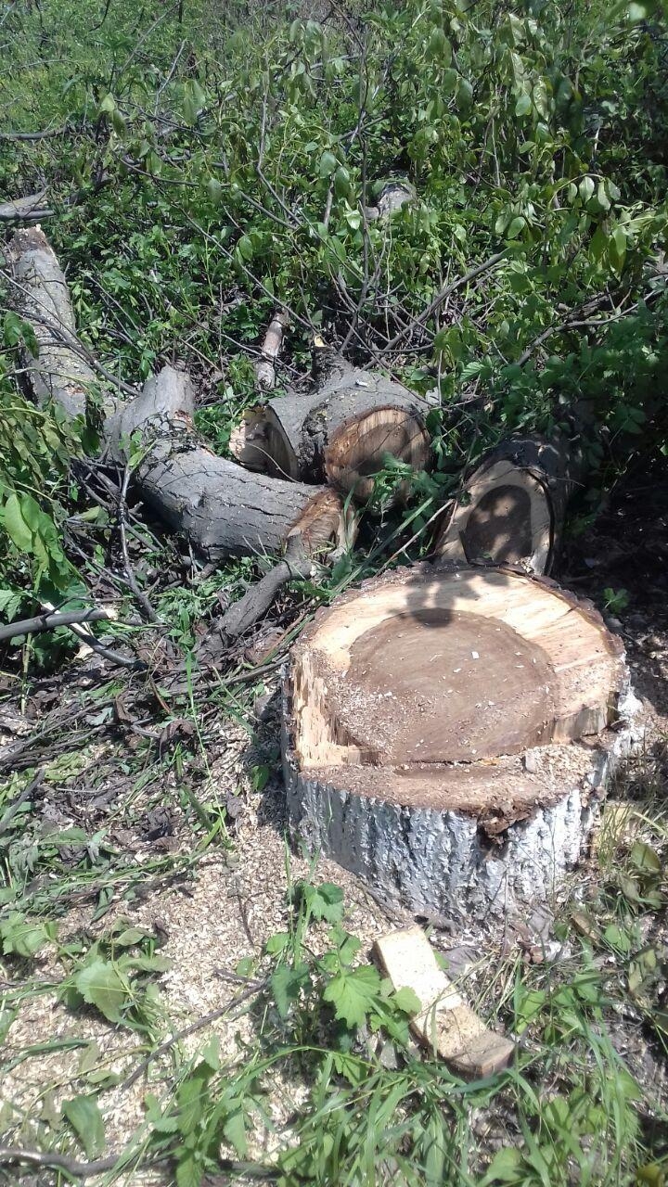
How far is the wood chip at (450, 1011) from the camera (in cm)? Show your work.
Edge pixels: (381, 935), (493, 1074)
Actual size ≈ 37.4 cm
Size in the image = √((493 - 381)² + (1074 - 935)²) = 179 px
Focal length ≈ 810 px
Depth = focal length × actual size / size in the image = 810 × 37.4 / 179 = 169.2 cm
